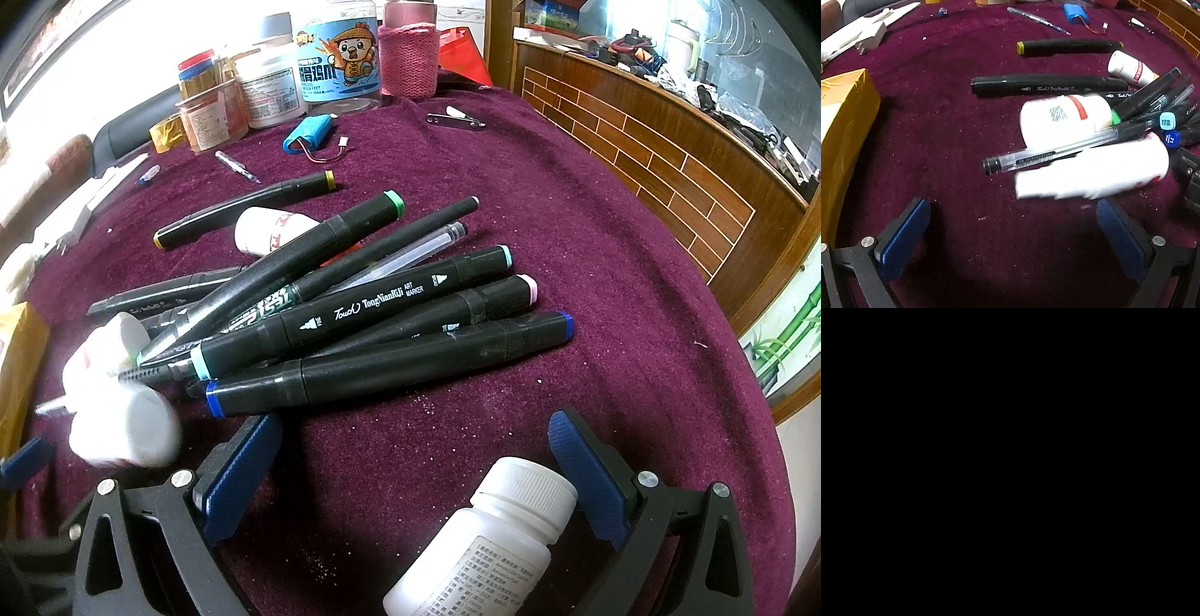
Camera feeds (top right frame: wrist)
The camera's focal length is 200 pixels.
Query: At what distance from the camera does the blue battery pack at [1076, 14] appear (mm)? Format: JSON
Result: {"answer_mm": 237}
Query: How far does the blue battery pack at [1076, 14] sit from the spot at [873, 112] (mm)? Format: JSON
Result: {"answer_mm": 304}
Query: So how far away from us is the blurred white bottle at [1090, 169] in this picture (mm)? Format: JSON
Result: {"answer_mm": 97}
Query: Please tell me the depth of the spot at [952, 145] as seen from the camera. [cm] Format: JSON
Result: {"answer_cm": 13.6}
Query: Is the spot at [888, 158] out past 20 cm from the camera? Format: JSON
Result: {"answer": false}
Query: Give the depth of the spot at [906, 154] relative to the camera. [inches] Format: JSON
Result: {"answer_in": 5.2}
